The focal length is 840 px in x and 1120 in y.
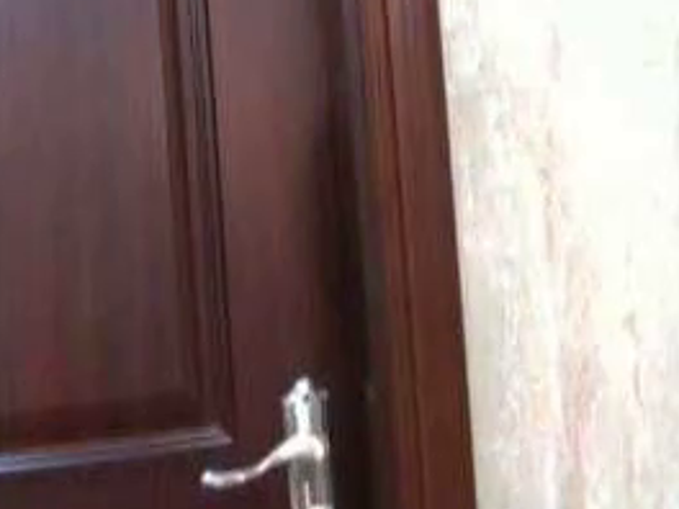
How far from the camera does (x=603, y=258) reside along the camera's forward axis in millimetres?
765

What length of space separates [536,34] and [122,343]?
16.75 inches

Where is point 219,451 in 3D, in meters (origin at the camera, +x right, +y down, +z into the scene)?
(-0.116, 0.142, 0.794)

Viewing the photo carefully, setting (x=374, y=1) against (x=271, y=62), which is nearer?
(x=374, y=1)

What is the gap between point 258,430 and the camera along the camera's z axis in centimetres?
80.1

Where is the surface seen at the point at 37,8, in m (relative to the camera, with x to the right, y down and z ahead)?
(-0.297, -0.182, 0.812)

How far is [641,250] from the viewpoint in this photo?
77.0 cm

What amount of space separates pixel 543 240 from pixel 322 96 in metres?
0.23

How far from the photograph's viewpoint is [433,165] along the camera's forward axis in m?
0.73

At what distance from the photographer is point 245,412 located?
801 mm

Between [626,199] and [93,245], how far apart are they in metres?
0.48

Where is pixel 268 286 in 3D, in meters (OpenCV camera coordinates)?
(-0.070, 0.023, 0.817)

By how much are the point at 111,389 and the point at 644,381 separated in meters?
0.48

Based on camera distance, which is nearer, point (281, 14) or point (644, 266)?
point (644, 266)

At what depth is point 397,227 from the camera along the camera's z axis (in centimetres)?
72.6

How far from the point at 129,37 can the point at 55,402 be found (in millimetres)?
278

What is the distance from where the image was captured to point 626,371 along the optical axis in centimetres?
75.7

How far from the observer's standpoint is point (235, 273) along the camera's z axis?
0.81 meters

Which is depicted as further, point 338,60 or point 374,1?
point 338,60

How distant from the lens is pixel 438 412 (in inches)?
28.04

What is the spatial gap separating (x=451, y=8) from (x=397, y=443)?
28.5 cm
